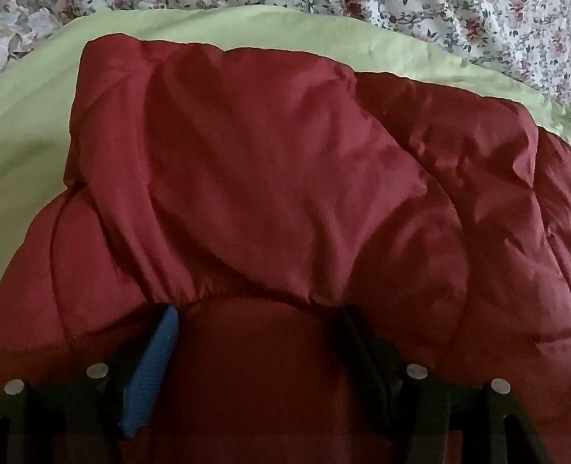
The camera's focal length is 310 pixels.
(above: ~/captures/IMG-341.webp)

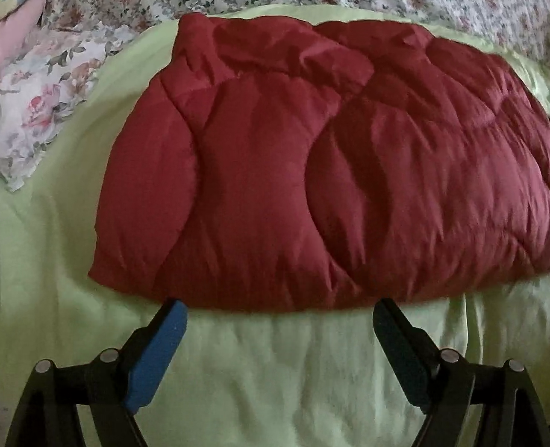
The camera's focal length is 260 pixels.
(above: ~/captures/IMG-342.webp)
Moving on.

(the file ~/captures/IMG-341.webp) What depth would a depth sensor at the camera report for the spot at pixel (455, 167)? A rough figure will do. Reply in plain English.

13 cm or so.

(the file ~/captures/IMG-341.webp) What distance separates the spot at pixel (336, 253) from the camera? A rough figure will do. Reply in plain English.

About 10 cm.

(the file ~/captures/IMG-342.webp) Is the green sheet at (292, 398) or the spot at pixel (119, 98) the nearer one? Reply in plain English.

It's the green sheet at (292, 398).

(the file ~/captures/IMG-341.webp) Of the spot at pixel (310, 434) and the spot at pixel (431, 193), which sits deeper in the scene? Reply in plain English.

The spot at pixel (431, 193) is the farther one.

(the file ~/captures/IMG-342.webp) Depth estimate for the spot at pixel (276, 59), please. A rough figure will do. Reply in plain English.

I'd say 19 cm.

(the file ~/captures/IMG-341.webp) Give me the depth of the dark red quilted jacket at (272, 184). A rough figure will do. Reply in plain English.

I'd estimate 10 cm.

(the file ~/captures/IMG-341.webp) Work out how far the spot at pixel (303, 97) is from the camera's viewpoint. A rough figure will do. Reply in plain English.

Depth: 12 cm.

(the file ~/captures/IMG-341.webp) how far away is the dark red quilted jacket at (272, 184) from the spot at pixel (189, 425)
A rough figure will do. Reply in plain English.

Roughly 8 cm.

